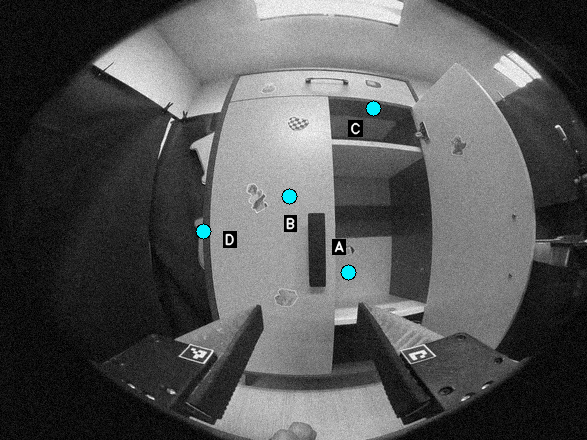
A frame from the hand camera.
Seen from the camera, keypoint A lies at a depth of 0.62 m.
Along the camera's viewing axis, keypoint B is 0.36 m out.
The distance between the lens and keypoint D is 0.36 m.
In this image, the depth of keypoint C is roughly 0.40 m.
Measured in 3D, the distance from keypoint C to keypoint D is 0.53 m.
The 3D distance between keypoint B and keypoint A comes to 0.41 m.
